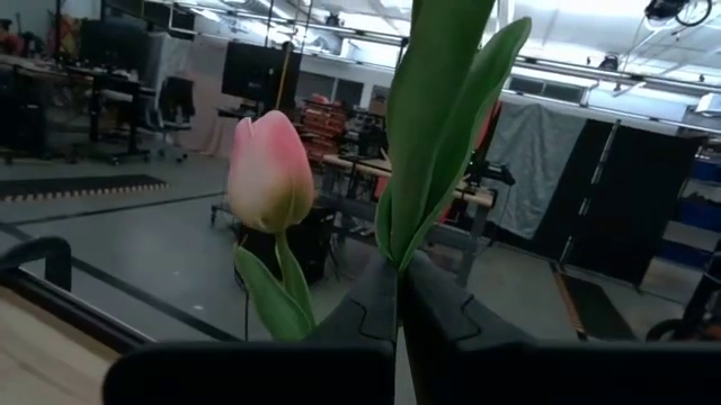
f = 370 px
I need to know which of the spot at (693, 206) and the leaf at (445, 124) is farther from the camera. the spot at (693, 206)
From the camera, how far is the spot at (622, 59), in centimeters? 455.5 cm
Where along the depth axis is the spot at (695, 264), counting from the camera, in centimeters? 385.0 cm
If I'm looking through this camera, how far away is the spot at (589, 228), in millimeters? 3801 mm
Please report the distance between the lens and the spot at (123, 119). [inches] 175.7 in
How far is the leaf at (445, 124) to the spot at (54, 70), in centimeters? 505.9 cm
